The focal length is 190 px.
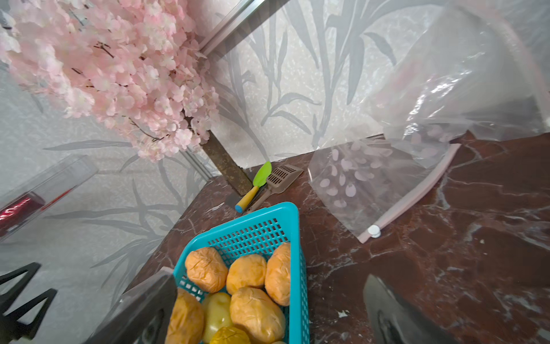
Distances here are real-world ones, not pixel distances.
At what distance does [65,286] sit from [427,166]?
1.000m

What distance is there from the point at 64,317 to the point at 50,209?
0.306 meters

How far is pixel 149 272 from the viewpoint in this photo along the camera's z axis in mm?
632

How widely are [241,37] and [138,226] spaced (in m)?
0.724

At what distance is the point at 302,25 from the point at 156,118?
386mm

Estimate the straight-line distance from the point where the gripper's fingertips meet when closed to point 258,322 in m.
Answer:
0.211

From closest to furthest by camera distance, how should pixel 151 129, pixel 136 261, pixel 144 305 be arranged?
pixel 144 305
pixel 151 129
pixel 136 261

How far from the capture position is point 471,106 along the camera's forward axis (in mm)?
320

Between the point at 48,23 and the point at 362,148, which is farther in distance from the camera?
the point at 362,148

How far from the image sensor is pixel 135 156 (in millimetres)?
779

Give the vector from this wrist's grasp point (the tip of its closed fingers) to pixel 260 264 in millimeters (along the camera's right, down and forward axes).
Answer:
(-15, 96, 240)

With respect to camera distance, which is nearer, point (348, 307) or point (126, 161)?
point (348, 307)

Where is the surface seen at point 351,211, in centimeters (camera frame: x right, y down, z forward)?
(15.2, 6.6, 35.5)

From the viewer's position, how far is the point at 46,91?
374 mm

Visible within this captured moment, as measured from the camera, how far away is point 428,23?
0.358 m

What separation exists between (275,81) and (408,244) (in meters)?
0.471

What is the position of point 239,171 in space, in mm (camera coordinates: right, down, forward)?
(-91, -5, 607)

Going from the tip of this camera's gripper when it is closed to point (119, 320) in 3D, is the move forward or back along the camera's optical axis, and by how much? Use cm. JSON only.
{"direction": "back", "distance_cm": 2.9}

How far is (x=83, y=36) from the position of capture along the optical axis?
1.065 ft

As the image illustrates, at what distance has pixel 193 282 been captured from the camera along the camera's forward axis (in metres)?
0.350

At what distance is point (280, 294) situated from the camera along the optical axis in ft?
0.924

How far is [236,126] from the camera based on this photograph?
28.10 inches

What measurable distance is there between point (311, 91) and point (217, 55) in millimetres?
293

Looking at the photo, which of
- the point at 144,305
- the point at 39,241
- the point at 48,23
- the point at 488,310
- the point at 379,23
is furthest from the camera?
the point at 39,241

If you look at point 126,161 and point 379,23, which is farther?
point 126,161

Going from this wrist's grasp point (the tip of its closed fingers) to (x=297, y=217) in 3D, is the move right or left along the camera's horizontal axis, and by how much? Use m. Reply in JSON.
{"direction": "right", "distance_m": 0.043}

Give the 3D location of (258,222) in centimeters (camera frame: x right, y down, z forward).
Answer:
(-1.8, 8.2, 34.7)
